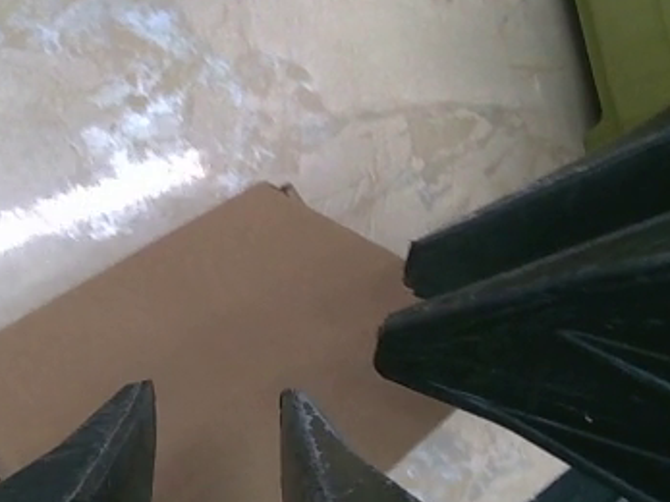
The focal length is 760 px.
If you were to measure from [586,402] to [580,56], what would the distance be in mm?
304

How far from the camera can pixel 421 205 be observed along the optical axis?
0.330m

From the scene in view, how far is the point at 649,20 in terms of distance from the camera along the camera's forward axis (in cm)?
35.0

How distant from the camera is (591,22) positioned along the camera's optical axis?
377mm

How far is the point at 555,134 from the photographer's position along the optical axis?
15.09 inches

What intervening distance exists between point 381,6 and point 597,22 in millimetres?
110

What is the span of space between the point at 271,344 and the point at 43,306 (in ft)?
0.226

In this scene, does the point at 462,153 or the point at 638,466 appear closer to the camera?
the point at 638,466

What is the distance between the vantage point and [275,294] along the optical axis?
0.719ft

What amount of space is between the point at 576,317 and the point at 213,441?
0.095 metres

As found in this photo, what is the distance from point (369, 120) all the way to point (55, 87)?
131 mm

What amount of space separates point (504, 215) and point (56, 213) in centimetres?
15.2

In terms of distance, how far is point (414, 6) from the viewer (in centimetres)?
34.8

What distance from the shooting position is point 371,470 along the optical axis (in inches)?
3.93

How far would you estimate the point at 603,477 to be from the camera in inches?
5.53

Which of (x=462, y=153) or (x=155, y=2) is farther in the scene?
(x=462, y=153)

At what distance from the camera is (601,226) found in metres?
0.158

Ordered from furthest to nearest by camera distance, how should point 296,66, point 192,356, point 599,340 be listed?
point 296,66, point 192,356, point 599,340

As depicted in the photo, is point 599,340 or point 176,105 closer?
point 599,340

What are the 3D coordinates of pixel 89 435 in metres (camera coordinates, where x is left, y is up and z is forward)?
(0.037, -0.028, 0.110)

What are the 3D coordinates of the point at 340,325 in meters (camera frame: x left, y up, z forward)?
(-0.001, -0.021, 0.212)

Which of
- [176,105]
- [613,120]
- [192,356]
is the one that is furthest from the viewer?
[613,120]

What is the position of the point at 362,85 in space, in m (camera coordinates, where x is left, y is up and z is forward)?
(-0.011, 0.069, 0.323)
